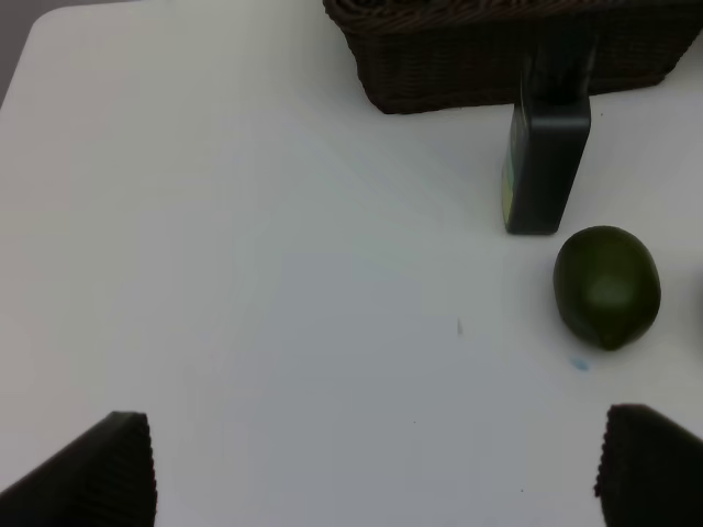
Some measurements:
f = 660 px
[INFO] camera-to-surface at 321,32 distance: 0.579 metres
[INFO] the surface at 25,53 observed depth: 0.577 metres
[INFO] distance camera to the surface at 265,240: 0.452 metres
[INFO] camera-to-surface at 65,248 distance: 0.454 metres
[INFO] range to the surface at 556,195: 0.411 metres
[INFO] 3D distance between the surface at 25,53 and the surface at 62,36: 0.034 metres
[INFO] viewer distance to the surface at 598,114: 0.509 metres
[INFO] camera-to-surface at 62,36 distance: 0.588 metres
